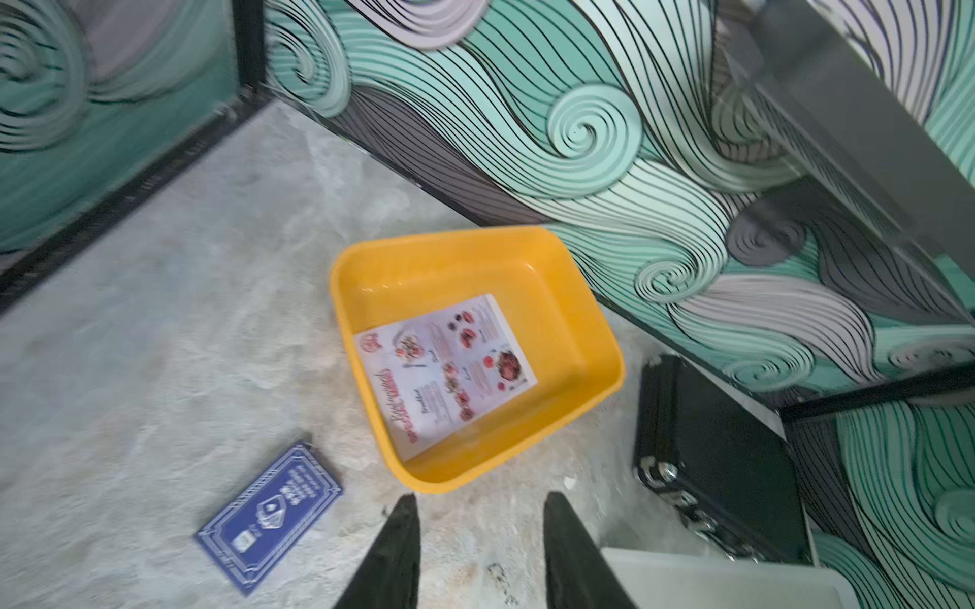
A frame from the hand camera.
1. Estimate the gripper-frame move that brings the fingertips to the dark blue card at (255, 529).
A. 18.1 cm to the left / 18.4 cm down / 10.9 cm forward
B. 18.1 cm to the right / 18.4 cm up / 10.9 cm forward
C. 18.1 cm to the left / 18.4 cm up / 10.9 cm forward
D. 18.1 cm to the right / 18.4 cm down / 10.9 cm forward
A
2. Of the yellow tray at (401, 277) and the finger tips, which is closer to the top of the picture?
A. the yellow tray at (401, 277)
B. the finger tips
A
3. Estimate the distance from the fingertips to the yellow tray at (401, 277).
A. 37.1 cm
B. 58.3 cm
A
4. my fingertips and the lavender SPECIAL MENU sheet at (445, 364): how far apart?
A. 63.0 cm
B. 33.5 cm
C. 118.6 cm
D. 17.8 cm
B
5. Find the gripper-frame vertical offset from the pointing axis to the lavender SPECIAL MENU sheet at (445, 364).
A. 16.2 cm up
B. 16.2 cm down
B
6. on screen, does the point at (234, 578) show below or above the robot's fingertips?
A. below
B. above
A
